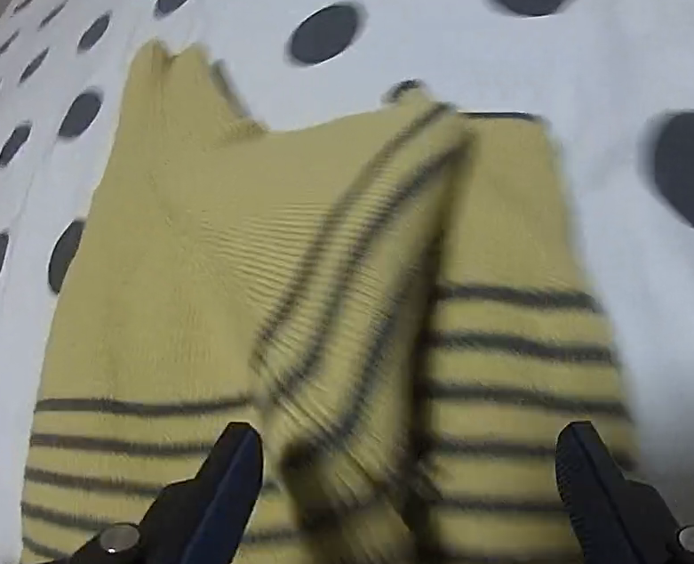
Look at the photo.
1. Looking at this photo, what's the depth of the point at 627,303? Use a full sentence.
The distance between the lens and the point at 627,303 is 18.8 centimeters.
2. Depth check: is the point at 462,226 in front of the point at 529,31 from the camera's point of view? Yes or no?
Yes
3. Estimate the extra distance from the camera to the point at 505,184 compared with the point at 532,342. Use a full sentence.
The additional distance from the camera to the point at 505,184, beyond the point at 532,342, is 3.2 centimeters.
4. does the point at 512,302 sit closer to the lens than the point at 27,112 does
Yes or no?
Yes
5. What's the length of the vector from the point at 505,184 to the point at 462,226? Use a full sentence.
The distance from the point at 505,184 to the point at 462,226 is 2.8 centimeters.
